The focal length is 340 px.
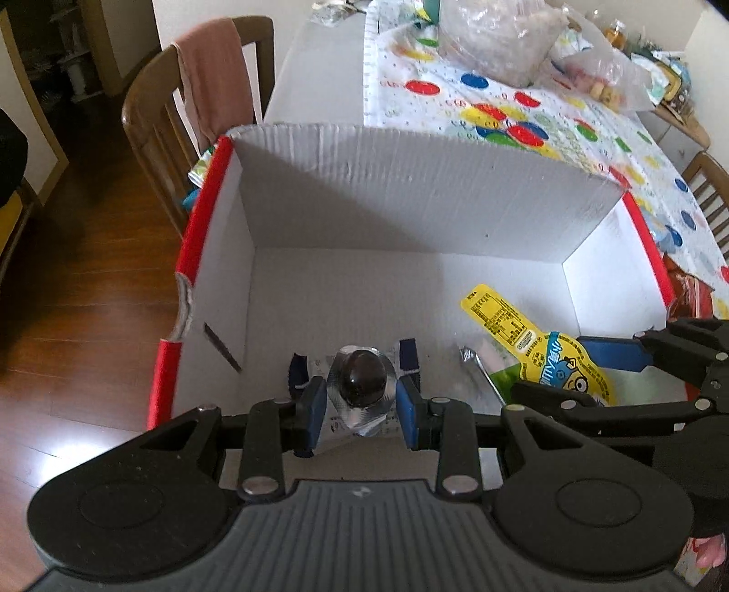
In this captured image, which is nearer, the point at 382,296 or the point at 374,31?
the point at 382,296

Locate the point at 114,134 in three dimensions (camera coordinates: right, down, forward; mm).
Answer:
(-1425, -977, 1406)

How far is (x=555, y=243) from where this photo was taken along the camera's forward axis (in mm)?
250

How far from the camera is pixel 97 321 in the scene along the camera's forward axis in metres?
0.943

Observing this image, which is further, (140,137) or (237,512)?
(140,137)

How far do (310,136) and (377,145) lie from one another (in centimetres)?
3.8

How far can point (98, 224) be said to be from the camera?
1.123 meters

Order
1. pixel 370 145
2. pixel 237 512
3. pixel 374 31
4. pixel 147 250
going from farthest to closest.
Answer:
pixel 147 250, pixel 374 31, pixel 370 145, pixel 237 512

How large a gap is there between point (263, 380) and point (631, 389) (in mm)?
256

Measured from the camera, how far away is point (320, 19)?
1.680ft

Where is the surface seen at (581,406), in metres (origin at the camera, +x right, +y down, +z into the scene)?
(0.092, 0.043, 0.116)

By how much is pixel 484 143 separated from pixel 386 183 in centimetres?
6.6

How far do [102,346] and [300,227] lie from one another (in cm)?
109.3

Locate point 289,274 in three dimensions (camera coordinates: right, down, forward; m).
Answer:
(-0.052, -0.021, 0.244)

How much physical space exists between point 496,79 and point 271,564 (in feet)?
2.007

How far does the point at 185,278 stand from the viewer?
12.3 cm

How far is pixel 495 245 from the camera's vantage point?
256 mm

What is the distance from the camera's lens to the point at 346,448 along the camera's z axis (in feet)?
0.638

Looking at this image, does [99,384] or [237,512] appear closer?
[237,512]

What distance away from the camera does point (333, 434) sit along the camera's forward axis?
0.606 ft

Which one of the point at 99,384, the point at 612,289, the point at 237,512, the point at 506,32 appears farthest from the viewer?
the point at 99,384

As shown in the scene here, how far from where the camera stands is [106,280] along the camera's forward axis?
101.4cm

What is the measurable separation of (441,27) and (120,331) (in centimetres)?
121.6
